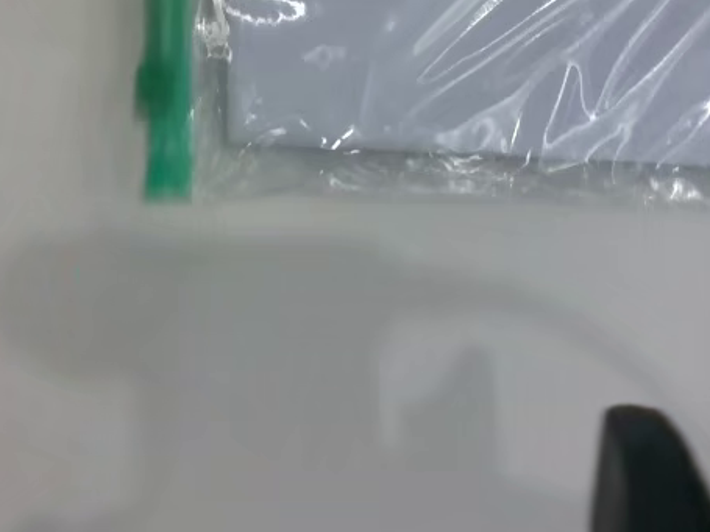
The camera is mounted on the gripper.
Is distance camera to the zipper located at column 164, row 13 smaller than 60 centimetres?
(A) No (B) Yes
(B)

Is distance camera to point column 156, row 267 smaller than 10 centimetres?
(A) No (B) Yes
(A)

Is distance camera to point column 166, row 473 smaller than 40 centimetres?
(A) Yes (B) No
(A)

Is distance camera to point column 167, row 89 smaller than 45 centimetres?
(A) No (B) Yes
(B)

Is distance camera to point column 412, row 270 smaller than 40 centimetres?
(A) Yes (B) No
(A)

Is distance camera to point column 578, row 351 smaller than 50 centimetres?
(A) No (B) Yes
(B)

